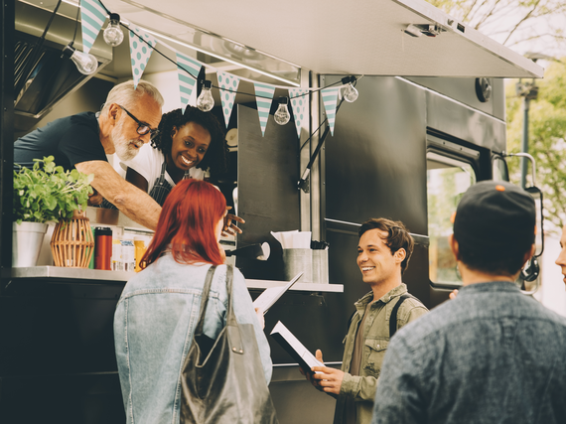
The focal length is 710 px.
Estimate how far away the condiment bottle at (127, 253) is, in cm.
441.8
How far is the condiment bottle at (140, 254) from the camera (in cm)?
457.0
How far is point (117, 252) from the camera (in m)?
4.38
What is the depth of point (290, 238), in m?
5.56
